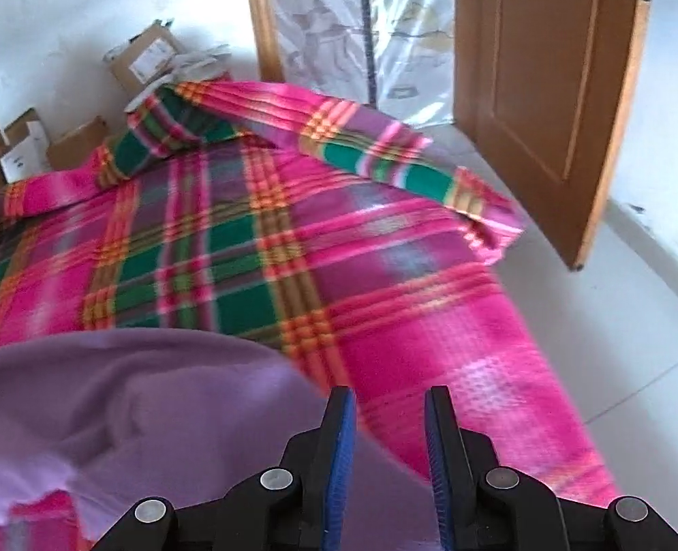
**How far apart, point to point, are the spot at (128, 398) and the spot at (606, 194), in cm?**
approx 114.0 cm

**Length of the straight line joining the spot at (331, 523) and the spot at (286, 264), in cm?**
Around 21.3 cm, point to point.

**Of the two, the spot at (606, 194) and the spot at (286, 264), which one is farther back?**
Looks like the spot at (606, 194).

**Could you figure out which of the spot at (617, 476) and the spot at (145, 160) is farther away?**
Looks like the spot at (617, 476).

**Which is the more distant of the spot at (128, 398) and the spot at (331, 523)?**
The spot at (128, 398) lies farther out.

